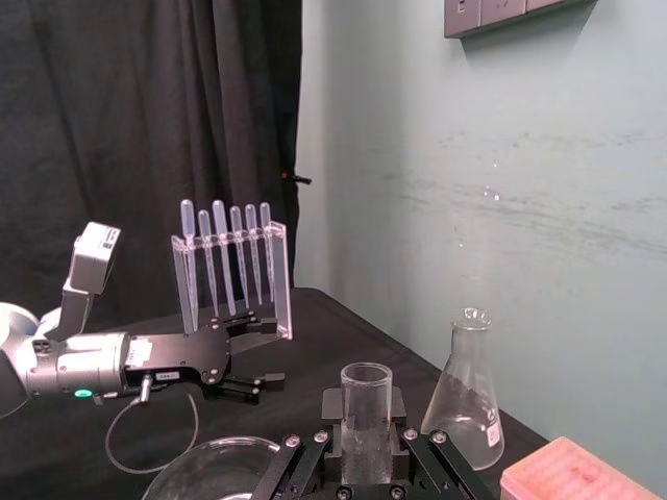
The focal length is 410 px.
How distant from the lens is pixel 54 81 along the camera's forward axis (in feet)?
3.341

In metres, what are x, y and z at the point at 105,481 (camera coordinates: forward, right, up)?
(0.414, -0.236, -0.230)

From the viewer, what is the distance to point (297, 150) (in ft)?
5.071

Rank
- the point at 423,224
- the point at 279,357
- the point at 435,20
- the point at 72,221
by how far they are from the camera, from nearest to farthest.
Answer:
the point at 279,357 < the point at 435,20 < the point at 423,224 < the point at 72,221

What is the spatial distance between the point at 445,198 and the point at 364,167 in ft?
1.108

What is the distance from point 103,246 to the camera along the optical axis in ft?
1.022

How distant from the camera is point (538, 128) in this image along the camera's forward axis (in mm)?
683

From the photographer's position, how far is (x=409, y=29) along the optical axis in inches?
35.89

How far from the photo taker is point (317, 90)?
1.335m

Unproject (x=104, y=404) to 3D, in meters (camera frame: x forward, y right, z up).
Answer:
(0.537, -0.307, -0.196)

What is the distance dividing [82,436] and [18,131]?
0.909 m

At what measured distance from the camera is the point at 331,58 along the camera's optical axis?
1.222m

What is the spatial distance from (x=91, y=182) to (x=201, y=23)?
1.700ft

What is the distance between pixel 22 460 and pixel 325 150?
1119mm

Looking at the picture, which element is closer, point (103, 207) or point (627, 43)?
point (627, 43)

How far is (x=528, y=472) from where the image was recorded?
339 millimetres

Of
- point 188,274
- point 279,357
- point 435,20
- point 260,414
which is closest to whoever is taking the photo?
point 260,414

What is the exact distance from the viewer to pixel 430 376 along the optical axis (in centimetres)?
56.7

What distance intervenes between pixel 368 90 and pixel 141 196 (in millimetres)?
694

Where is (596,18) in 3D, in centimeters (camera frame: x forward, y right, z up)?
(57.6, 36.7, 33.8)

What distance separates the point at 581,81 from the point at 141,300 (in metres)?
1.198

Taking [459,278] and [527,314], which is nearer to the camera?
[527,314]

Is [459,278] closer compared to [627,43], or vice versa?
[627,43]
